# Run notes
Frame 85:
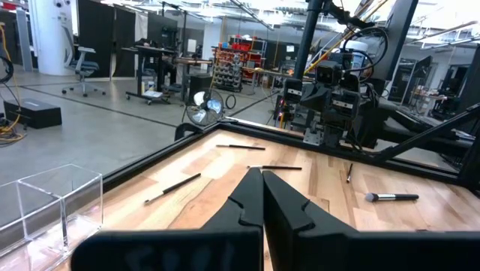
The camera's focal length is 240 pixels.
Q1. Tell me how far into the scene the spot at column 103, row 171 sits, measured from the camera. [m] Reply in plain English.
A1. 1.66 meters.

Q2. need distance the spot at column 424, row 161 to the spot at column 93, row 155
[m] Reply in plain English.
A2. They're about 1.98 meters apart.

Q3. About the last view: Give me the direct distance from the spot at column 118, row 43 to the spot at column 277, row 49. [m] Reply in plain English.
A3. roughly 2.55 meters

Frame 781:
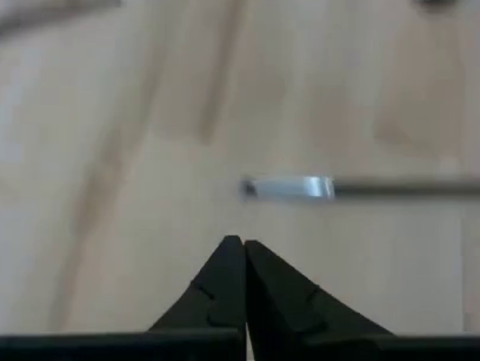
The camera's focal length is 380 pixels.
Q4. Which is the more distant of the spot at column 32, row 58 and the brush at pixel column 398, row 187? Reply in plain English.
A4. My answer is the spot at column 32, row 58.

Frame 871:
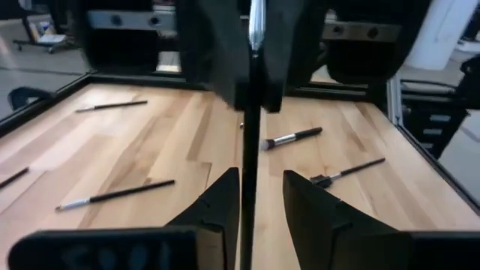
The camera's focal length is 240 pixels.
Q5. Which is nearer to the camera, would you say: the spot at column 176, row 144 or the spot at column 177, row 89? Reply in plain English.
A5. the spot at column 176, row 144

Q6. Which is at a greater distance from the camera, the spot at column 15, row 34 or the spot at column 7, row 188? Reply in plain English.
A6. The spot at column 15, row 34, by depth.

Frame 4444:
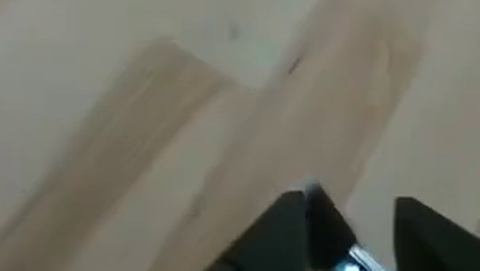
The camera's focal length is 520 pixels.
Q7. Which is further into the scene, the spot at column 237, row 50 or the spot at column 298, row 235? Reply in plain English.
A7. The spot at column 237, row 50 is the farther one.

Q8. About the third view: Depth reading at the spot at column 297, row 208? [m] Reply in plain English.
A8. Estimated at 0.08 meters.

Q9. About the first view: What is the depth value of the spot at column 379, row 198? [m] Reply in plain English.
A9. 0.44 meters or so.

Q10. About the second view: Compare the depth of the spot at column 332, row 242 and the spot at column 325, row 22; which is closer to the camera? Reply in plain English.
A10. the spot at column 332, row 242

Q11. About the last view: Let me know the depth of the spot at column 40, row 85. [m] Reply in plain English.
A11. About 0.18 meters from the camera.

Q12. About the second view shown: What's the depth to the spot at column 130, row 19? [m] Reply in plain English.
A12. I'd say 0.26 meters.

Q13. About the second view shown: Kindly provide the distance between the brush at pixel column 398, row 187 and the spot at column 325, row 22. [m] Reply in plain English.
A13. It's about 0.12 meters.

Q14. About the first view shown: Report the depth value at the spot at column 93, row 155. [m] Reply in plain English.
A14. Looks like 1.80 meters.

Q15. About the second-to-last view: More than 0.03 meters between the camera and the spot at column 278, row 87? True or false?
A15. True

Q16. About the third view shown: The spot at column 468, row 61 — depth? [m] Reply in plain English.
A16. Somewhere near 0.58 meters.

